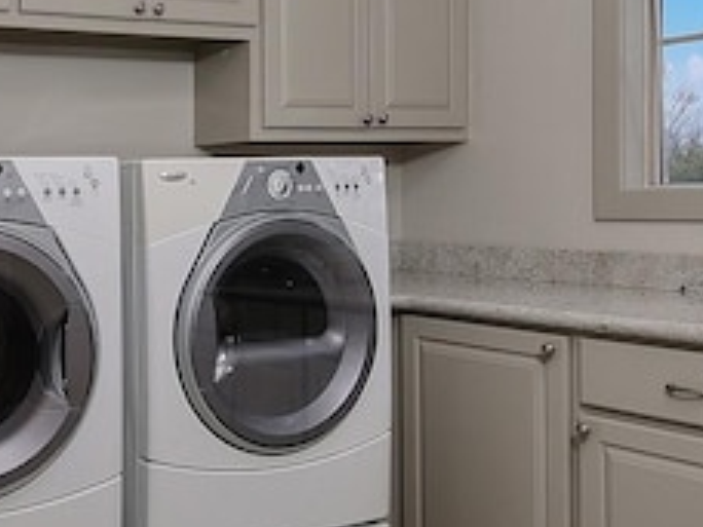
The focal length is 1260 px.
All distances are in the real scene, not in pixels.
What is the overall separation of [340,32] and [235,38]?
1.08 ft

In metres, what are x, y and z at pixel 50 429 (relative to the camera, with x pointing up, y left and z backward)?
(-0.32, 0.58, -2.42)

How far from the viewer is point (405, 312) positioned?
327 cm

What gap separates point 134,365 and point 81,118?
46.1 inches

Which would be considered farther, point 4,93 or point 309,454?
point 4,93

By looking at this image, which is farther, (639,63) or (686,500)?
(639,63)

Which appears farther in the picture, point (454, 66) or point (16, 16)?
point (454, 66)

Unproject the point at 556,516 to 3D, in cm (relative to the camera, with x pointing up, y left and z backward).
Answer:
(-56, -45, -290)

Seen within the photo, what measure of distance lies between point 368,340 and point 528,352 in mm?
365

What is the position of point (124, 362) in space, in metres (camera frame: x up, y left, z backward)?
(-0.21, 0.48, -2.62)

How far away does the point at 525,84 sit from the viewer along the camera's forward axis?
369cm

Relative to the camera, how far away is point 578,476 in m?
2.84

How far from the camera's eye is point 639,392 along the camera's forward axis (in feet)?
8.78

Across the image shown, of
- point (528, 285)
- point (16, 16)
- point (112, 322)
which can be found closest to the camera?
point (112, 322)

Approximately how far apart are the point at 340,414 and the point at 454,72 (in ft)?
4.50

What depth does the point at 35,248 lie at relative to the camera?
2385 millimetres

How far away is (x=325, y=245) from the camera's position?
282 cm

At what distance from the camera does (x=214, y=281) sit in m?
2.63

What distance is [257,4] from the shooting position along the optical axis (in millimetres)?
3422

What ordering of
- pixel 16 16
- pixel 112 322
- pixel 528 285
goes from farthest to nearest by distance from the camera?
1. pixel 528 285
2. pixel 16 16
3. pixel 112 322

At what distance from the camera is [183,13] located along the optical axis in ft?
10.8

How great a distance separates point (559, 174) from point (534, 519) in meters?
1.06

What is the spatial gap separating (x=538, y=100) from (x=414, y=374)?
0.92 m
